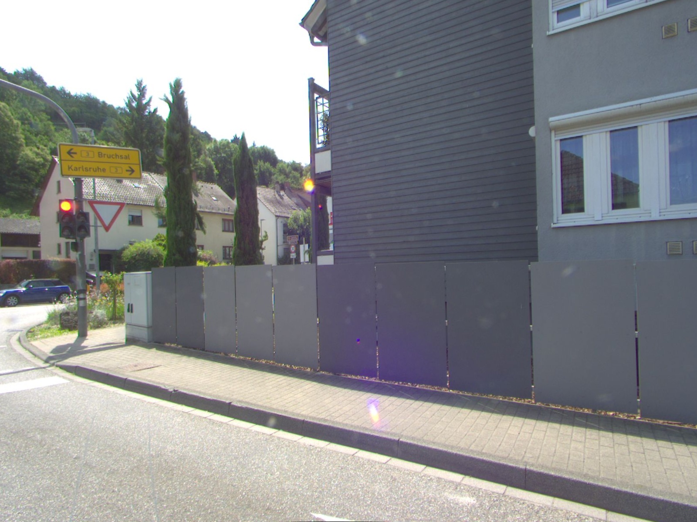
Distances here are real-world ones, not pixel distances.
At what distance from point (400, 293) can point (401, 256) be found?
3576 millimetres

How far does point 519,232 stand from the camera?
7.57 meters

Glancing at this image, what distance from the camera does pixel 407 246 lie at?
868cm

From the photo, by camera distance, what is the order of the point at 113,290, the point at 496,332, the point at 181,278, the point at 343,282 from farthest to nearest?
1. the point at 113,290
2. the point at 181,278
3. the point at 343,282
4. the point at 496,332

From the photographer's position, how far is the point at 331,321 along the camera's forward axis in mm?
5717

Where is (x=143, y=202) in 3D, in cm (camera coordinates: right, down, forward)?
(-1808, -494, 3724)

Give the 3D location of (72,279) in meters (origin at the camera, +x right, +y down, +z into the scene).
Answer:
(-18.21, 1.17, 27.59)

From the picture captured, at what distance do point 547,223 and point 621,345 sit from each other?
2495mm

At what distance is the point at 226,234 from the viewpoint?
44.6 meters

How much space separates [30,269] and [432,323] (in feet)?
96.0

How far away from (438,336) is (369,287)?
1.04 metres

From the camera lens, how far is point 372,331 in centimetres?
543

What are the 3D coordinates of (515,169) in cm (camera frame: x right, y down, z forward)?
(293, -154, 763)

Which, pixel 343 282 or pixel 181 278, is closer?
pixel 343 282

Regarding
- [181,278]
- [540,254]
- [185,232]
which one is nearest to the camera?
[540,254]

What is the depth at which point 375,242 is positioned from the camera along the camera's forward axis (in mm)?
9075

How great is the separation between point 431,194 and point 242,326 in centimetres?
432

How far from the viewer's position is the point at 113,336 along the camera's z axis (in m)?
9.73

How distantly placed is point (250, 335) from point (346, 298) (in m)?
1.93

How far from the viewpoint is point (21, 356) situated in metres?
7.72

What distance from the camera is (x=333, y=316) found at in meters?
5.72

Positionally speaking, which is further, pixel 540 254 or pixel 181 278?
pixel 181 278

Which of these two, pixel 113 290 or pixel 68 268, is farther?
pixel 68 268
